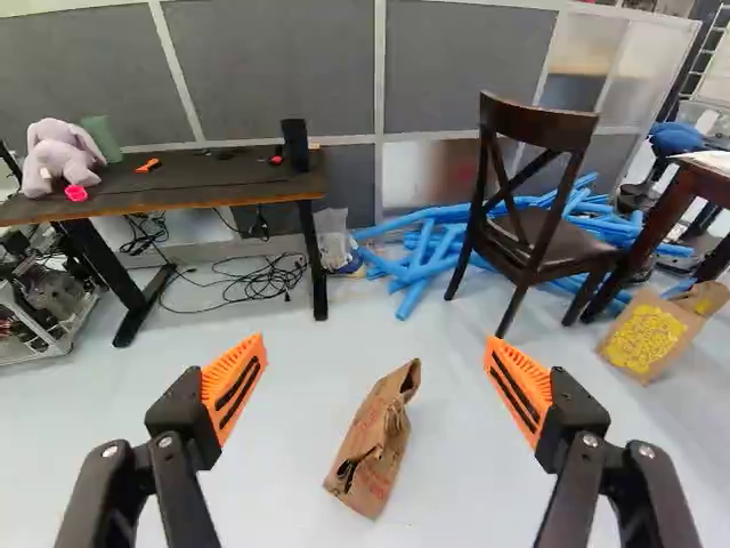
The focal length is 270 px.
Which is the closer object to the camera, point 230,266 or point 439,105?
point 439,105

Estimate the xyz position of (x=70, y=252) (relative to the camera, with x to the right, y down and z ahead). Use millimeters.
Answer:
(-1421, -149, 1231)

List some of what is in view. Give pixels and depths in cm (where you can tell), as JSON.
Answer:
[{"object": "yellow-patterned bag", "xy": [653, 337], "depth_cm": 102.5}, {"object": "dark table", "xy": [221, 179], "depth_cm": 97.4}, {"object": "purple plush toy", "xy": [58, 155]}, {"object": "crumpled brown paper bag", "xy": [376, 440], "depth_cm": 64.0}, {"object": "wooden chair", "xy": [536, 217], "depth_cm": 114.5}]

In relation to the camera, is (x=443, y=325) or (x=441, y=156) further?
(x=441, y=156)

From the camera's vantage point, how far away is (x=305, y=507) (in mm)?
787

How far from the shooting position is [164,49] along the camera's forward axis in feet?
3.44

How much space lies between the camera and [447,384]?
108.5cm

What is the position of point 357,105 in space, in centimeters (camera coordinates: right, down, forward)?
(-8.6, -86.9, 131.6)

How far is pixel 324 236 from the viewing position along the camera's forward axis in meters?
1.44

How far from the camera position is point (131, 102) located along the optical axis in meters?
1.15

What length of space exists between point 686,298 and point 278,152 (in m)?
1.80

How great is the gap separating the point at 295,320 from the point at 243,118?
3.257 feet

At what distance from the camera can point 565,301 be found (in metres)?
1.44

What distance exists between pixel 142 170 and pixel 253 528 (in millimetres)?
1276

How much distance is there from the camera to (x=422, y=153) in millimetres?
1495

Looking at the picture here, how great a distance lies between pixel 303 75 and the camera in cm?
120.4

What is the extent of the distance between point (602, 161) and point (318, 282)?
1970 mm

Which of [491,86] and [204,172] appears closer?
[204,172]
